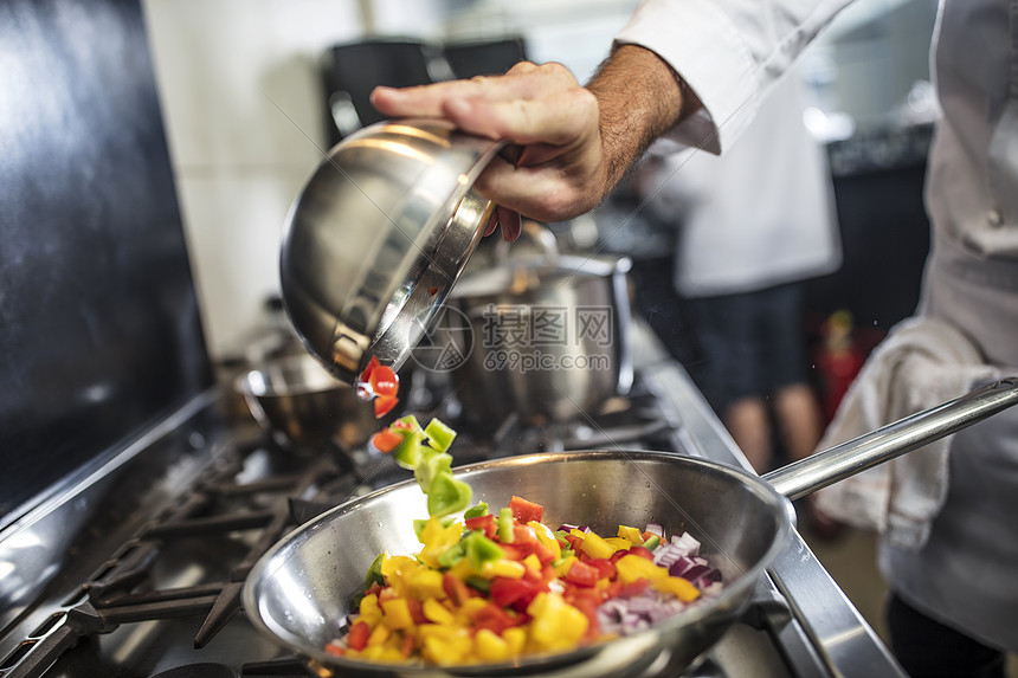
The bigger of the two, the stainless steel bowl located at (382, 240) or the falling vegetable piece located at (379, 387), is the stainless steel bowl.
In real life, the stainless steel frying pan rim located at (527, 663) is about 12 inches long.
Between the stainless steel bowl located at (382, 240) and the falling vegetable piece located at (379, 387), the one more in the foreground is the stainless steel bowl.
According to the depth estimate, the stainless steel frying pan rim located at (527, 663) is 24 inches from the camera.
